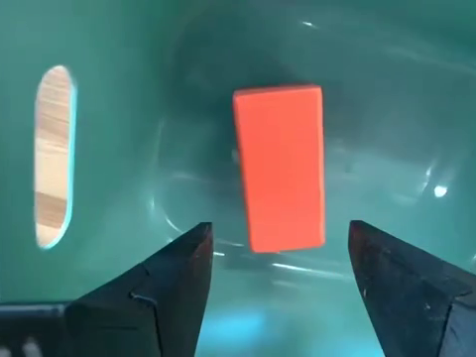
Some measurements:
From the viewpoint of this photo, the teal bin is 0.066 m away.
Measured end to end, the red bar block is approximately 0.061 m.
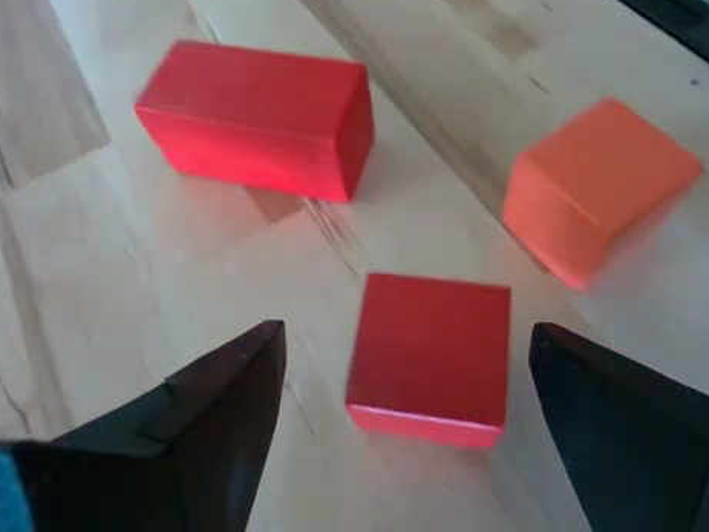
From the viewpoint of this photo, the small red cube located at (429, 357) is 0.097 m away.
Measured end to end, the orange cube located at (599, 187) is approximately 0.041 m.
